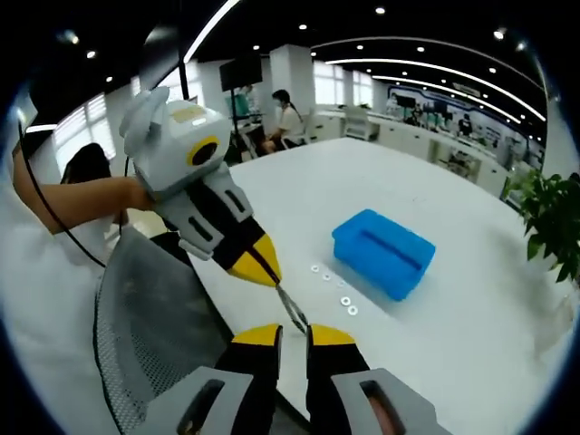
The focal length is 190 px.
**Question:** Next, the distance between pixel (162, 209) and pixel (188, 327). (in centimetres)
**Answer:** 18.4 cm.

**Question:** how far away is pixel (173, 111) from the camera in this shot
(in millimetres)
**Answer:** 94 mm.

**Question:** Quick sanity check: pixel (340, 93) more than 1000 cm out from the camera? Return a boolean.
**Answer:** False

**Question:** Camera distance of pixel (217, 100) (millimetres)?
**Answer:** 3311 mm.

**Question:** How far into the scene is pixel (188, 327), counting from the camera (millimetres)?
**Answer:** 219 mm.

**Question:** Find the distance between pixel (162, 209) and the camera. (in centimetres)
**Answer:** 12.7 cm.

